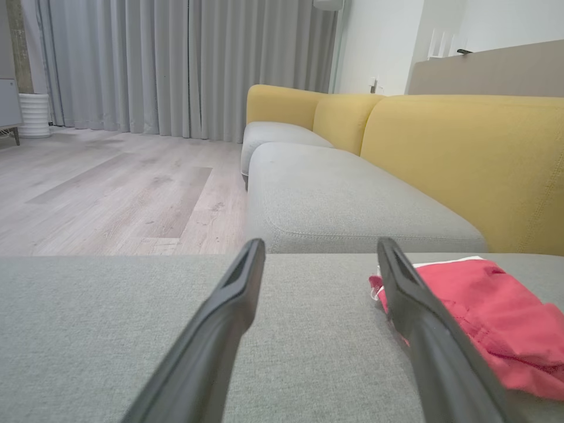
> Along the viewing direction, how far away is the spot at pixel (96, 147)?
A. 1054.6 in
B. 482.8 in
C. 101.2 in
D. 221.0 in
C. 101.2 in
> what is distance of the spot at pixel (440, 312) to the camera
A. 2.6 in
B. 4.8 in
A. 2.6 in
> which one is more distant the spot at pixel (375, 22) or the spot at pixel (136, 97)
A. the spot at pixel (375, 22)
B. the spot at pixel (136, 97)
B. the spot at pixel (136, 97)
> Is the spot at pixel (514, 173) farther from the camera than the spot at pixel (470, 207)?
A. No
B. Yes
A. No
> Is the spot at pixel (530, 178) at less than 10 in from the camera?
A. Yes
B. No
B. No
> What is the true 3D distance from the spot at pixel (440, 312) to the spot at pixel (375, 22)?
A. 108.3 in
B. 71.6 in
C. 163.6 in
A. 108.3 in
